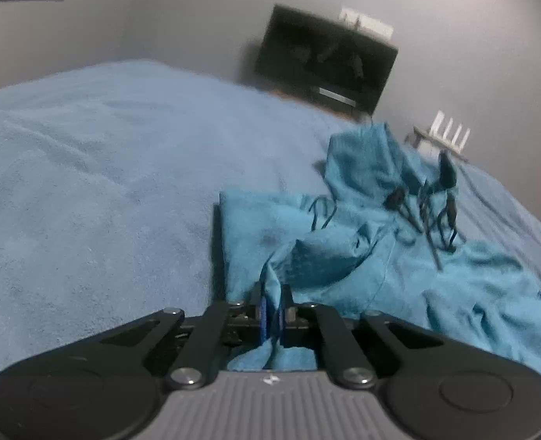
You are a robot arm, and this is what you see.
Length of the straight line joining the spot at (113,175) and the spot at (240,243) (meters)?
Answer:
~0.165 meters
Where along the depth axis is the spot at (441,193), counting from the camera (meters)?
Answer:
~0.397 meters
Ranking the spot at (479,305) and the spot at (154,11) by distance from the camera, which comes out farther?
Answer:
The spot at (154,11)
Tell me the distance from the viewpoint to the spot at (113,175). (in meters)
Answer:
~0.274 meters
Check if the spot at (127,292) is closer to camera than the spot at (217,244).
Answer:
Yes
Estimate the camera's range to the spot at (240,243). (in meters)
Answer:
~0.222 meters
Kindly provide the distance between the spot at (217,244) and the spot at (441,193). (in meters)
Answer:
~0.352 meters
